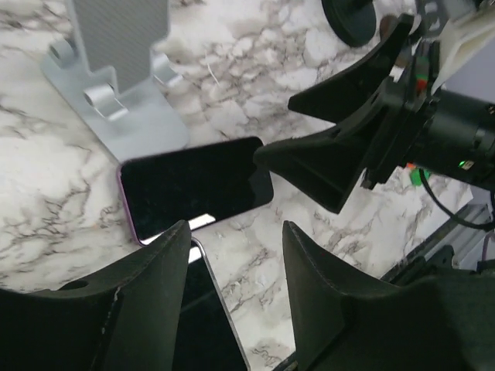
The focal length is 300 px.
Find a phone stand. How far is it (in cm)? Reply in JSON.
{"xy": [105, 69], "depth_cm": 17.9}
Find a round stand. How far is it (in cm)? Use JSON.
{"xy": [351, 18], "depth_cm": 42.8}
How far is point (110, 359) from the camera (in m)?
0.07
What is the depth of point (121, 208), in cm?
23.9
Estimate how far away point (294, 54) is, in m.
0.37
